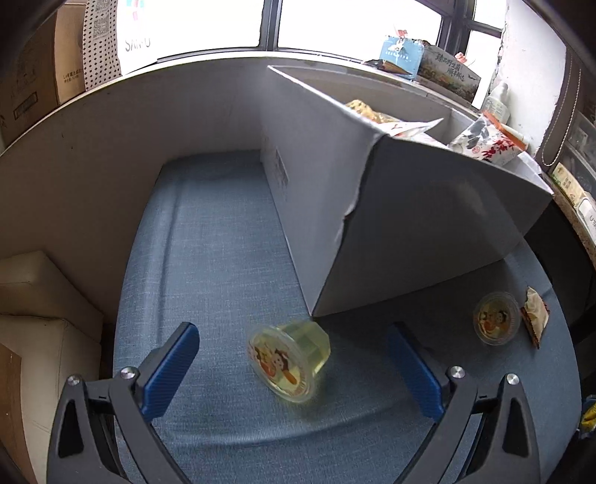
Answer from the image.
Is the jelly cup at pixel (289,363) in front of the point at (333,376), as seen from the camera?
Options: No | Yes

Yes

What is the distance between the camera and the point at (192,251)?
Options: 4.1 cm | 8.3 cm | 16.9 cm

16.9 cm

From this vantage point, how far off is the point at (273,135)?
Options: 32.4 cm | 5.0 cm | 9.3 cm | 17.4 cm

17.4 cm

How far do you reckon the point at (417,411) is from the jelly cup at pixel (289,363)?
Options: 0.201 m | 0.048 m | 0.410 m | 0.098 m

0.098 m

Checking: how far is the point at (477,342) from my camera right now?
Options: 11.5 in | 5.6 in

5.6 in

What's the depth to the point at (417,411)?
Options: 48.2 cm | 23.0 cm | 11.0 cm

11.0 cm

